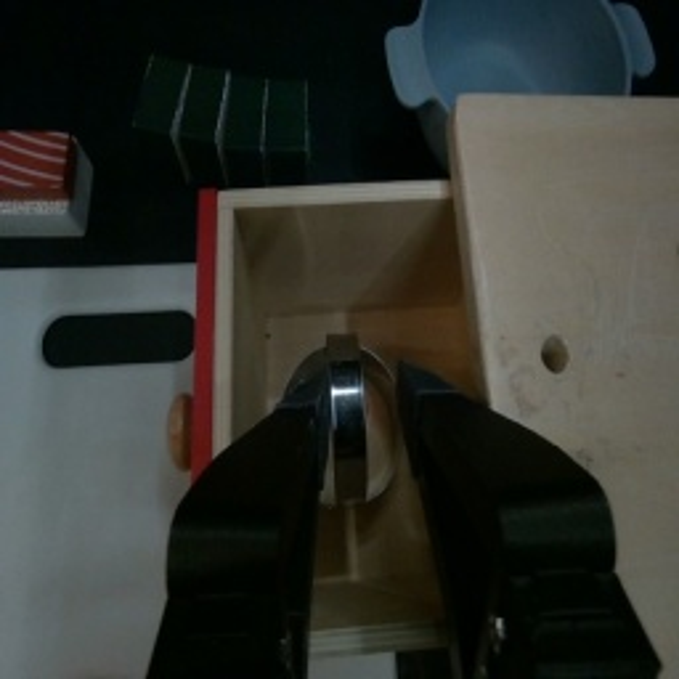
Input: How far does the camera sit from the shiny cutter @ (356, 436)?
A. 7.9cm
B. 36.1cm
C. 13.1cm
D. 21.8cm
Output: C
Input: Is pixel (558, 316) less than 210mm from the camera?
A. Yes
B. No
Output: A
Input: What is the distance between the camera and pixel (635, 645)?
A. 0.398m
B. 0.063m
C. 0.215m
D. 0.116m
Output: B
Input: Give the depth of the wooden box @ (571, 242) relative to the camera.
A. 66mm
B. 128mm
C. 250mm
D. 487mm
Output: B
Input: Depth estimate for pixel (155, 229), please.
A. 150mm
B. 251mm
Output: B
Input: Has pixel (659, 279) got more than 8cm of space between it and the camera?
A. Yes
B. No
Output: A
